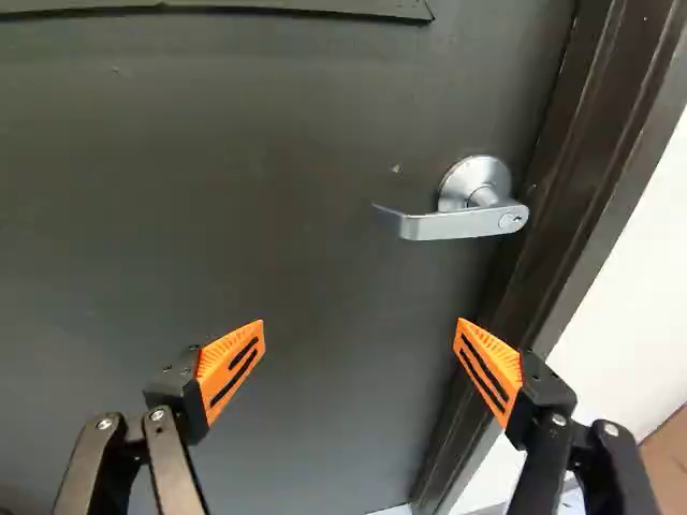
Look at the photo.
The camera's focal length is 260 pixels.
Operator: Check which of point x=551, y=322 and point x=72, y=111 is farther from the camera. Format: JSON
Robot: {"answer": "point x=551, y=322"}
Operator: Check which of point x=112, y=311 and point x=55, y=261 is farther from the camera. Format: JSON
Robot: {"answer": "point x=112, y=311"}
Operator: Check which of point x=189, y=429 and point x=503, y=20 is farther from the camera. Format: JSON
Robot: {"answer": "point x=503, y=20"}
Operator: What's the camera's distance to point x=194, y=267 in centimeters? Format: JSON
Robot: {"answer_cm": 27.0}
